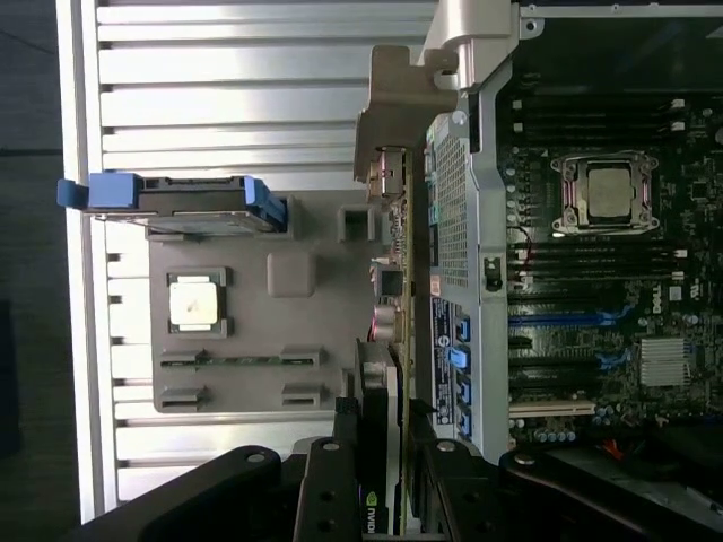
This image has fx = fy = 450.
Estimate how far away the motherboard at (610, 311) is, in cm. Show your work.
Real size ≈ 30.9 cm
Edge pixels: (609, 99), (611, 434)
Size in pixels = sqrt((611 - 609)^2 + (434 - 99)^2) = 335 px
Depth = focal length * real size / size in pixels = 450 * 30.9 / 335 = 41.5 cm
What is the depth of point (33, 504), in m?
1.327
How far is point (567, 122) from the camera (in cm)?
40.5
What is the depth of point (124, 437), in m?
0.427
